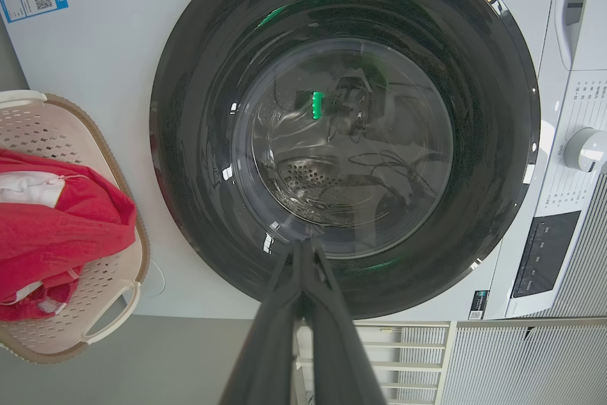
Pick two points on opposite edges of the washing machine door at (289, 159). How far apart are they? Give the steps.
Physical size ≈ 44.5 cm
Edges: (153, 159), (536, 159)
Size in pixels = 536 − 153 = 383 px
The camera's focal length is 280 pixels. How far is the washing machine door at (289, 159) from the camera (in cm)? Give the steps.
Distance from the camera = focal length × physical size ÷ size in pixels = 280 × 44.5 ÷ 383 = 32.5 cm
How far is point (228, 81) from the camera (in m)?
0.312
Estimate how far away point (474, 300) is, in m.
0.415
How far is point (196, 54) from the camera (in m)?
0.291
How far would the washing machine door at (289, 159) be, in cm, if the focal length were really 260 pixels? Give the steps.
Distance from the camera = focal length × physical size ÷ size in pixels = 260 × 44.5 ÷ 383 = 30.2 cm
